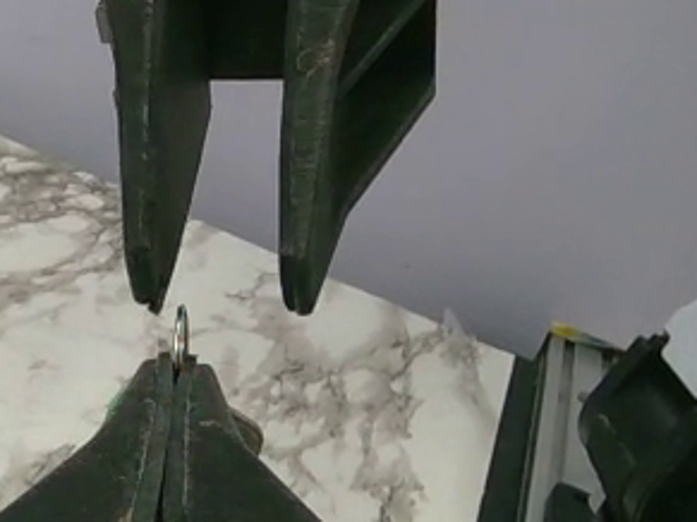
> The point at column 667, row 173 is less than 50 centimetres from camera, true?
no
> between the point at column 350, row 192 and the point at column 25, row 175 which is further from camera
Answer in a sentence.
Comparing the point at column 25, row 175 and the point at column 350, row 192, the more distant object is the point at column 25, row 175.
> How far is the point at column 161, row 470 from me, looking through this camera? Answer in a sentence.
Along the camera's viewing axis, the point at column 161, row 470 is 9.8 centimetres out.
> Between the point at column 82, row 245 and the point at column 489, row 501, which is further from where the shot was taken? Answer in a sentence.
In this photo, of the point at column 489, row 501 and the point at column 82, row 245, the more distant one is the point at column 82, row 245.
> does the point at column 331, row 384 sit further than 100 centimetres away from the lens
no
